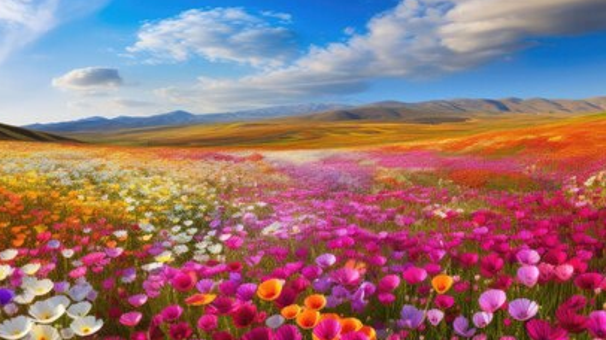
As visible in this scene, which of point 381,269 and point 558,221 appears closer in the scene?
point 381,269

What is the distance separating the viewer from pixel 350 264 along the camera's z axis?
353 cm

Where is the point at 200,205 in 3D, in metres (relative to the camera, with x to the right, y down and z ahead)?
(-2.32, 0.78, 10.36)

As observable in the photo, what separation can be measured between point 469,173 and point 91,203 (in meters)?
13.2

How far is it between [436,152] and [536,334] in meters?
35.2

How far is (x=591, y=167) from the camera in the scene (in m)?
16.8

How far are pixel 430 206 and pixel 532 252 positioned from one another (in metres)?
5.50

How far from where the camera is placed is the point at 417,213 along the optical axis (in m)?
8.80

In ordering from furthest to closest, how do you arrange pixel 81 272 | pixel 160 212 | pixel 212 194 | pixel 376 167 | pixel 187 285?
pixel 376 167, pixel 212 194, pixel 160 212, pixel 81 272, pixel 187 285

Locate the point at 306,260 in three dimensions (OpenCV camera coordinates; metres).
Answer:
(0.03, 1.08, 5.68)

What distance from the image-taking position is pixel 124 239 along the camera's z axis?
6.95 metres

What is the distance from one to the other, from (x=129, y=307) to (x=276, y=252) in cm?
150

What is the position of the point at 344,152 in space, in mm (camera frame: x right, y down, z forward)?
(3474, -1524, 39993)

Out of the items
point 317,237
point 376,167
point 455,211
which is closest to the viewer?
point 317,237

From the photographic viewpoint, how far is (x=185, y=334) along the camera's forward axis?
2.66m

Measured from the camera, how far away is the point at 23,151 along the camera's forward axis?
24.3 m

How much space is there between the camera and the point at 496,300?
279cm

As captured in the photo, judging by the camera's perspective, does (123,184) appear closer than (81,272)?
No

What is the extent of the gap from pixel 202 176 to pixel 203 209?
5596 mm

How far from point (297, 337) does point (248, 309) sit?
0.39 m

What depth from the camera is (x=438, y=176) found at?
1824 cm

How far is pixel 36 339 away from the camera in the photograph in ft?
9.06

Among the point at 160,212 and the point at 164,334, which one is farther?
the point at 160,212
